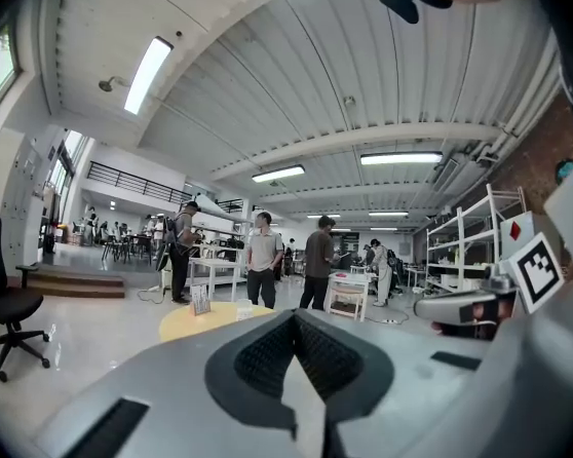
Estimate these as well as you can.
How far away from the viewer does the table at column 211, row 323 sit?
approx. 0.56 m
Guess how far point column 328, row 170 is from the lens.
approx. 3.23 m
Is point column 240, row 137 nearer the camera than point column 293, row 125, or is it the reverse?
point column 293, row 125
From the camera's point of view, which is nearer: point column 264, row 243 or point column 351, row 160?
point column 264, row 243
